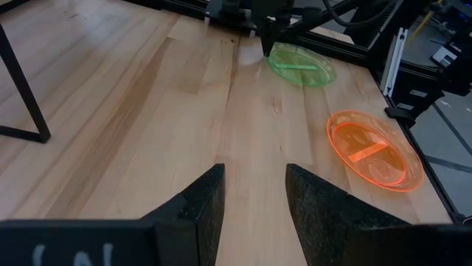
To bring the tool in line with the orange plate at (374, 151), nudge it right.
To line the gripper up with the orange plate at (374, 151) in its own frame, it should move 208 millimetres to the right and 98 millimetres down.
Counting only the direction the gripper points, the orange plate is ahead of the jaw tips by 254 millimetres.
